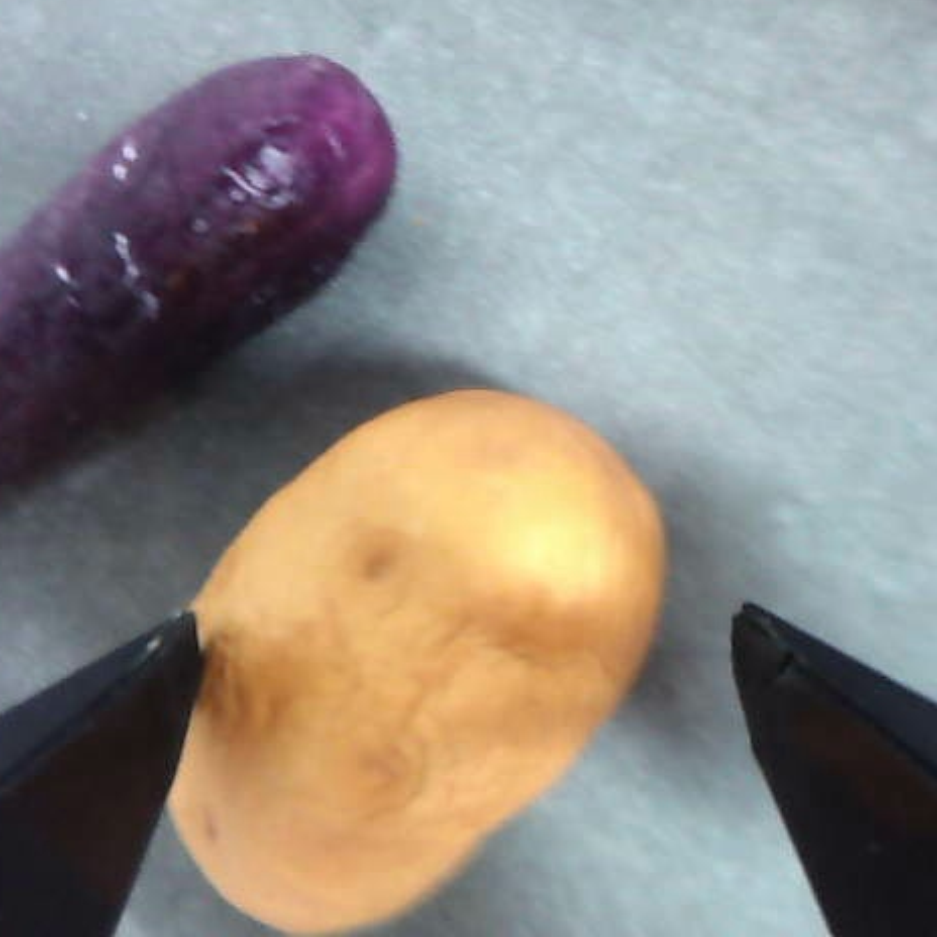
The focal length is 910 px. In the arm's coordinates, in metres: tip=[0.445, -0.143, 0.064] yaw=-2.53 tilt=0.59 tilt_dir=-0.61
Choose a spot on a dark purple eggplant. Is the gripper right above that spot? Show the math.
Dark purple eggplant: at (91, 293)
Where the gripper would land: (469, 639)
Gap right in the image: about -0.072 m
Gap up in the image: about 0.063 m
Image right, in the arm's axes = (cos(yaw), sin(yaw)) = (cos(-2.53), sin(-2.53)) = (-0.819, -0.574)
Image up, in the arm's axes = (-sin(yaw), cos(yaw)) = (0.574, -0.819)
Move = gap right * image right + gap up * image up = -0.072 * (-0.819, -0.574) + 0.063 * (0.574, -0.819) = (0.095, -0.010) m
Goal = tip + move = (0.445, -0.143) + (0.095, -0.010) = (0.540, -0.153) m
Length of the move = sqrt(0.095^2 + (-0.010)^2) = 0.096 m
Lined up (within 0.02 m)? 0.096 >= 0.02, so no
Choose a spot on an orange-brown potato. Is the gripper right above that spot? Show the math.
Orange-brown potato: at (435, 633)
Where the gripper would land: (469, 639)
Gap right in the image: about -0.004 m
Gap up in the image: about 0.001 m
Image right, in the arm's axes = (cos(yaw), sin(yaw)) = (cos(-2.53), sin(-2.53)) = (-0.819, -0.574)
Image up, in the arm's axes = (-sin(yaw), cos(yaw)) = (0.574, -0.819)
Move = gap right * image right + gap up * image up = -0.004 * (-0.819, -0.574) + 0.001 * (0.574, -0.819) = (0.004, 0.001) m
Goal = tip + move = (0.445, -0.143) + (0.004, 0.001) = (0.449, -0.142) m
Length of the move = sqrt(0.004^2 + 0.001^2) = 0.004 m
Lined up (within 0.02 m)? 0.004 < 0.02, so yes
